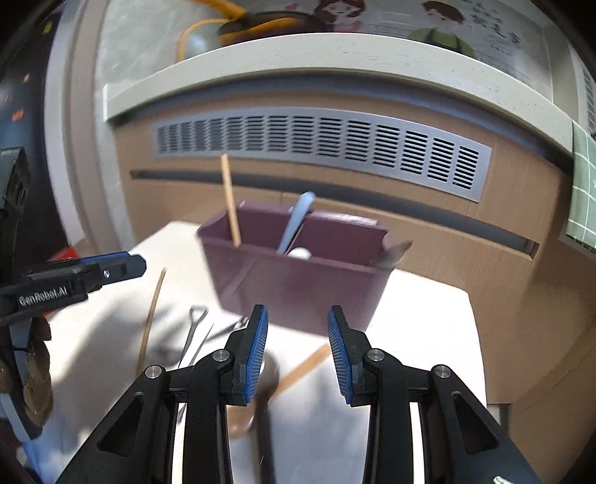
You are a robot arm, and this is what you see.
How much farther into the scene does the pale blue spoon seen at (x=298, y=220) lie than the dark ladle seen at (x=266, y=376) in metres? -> about 0.048 metres
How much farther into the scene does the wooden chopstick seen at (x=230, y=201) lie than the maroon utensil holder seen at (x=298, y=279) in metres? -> about 0.062 metres
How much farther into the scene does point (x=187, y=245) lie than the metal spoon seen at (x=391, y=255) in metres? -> about 0.211 metres
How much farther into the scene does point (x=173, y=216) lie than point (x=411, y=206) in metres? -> about 0.179 metres
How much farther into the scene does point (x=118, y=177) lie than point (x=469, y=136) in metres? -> about 0.273 metres
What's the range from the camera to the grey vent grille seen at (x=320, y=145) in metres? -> about 0.285 metres
